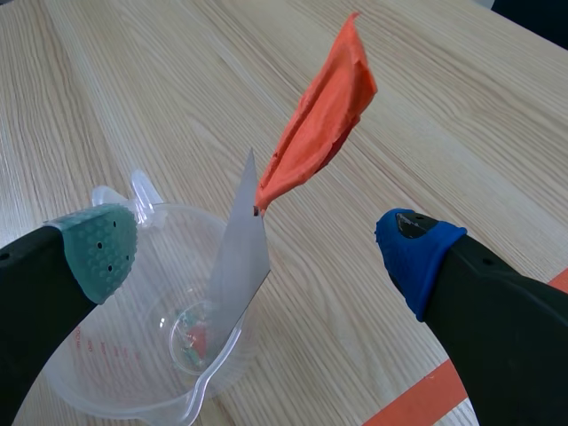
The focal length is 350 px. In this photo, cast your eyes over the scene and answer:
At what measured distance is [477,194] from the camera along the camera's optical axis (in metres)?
0.255

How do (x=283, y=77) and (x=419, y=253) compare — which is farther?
(x=283, y=77)

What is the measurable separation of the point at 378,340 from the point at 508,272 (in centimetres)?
15.6

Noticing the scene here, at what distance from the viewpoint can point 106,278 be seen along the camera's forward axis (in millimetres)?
104

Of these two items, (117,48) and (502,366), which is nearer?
(502,366)

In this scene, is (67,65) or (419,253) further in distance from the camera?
(67,65)

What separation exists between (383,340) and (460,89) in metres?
0.231

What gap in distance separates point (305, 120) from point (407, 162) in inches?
8.64

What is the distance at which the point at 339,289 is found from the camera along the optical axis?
23.3 cm

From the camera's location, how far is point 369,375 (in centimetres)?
20.5

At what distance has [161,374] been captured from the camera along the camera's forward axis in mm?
219

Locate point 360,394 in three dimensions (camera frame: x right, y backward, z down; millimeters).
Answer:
(42, -201, 107)

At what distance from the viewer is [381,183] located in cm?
26.9

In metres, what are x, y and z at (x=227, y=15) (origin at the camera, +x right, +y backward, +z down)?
(-0.073, -0.406, -0.231)

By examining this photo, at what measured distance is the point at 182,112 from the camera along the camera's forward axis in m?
0.335

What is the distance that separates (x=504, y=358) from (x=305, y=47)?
0.354 m

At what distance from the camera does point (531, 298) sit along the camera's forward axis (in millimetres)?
64

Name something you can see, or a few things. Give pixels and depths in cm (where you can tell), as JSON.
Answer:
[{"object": "beaker", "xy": [115, 390]}, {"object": "tag", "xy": [319, 115], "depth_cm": 7.0}, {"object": "plate", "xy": [240, 266]}]
